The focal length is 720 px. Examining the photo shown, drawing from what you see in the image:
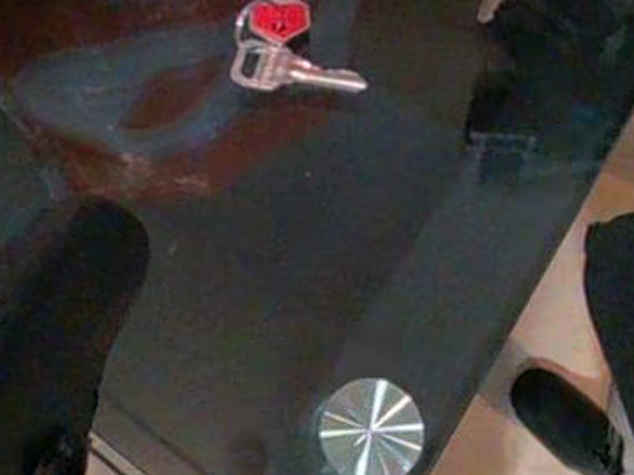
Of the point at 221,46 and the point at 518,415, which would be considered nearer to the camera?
the point at 221,46

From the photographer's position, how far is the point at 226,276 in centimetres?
22.2

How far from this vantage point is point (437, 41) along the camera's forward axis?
9.82 inches

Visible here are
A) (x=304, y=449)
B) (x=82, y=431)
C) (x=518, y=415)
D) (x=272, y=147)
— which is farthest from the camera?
(x=518, y=415)

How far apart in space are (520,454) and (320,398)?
23.84 inches

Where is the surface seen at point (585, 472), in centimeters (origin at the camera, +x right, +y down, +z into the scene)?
(27.2, 23.7, 74.5)

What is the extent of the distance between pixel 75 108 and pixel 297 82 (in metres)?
0.08

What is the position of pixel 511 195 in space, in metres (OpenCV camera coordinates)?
(0.063, -0.014, 0.233)

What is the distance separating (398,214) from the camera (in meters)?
0.23

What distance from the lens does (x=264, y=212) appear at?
22.8 cm

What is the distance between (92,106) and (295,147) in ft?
0.24

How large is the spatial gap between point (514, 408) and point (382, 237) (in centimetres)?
59.6

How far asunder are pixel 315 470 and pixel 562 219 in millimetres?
110

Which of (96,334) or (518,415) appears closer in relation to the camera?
(96,334)

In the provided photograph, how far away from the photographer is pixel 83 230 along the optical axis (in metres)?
0.08

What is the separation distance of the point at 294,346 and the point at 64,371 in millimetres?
141

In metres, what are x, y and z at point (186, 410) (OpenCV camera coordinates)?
(-0.038, 0.050, 0.208)

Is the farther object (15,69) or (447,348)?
(15,69)

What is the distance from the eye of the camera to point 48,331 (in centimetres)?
7.2

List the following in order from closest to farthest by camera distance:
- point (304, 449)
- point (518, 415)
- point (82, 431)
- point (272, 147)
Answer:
point (82, 431) < point (304, 449) < point (272, 147) < point (518, 415)

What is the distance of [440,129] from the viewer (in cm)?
23.9

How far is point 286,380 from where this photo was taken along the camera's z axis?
0.21m

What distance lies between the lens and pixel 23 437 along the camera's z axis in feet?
0.23
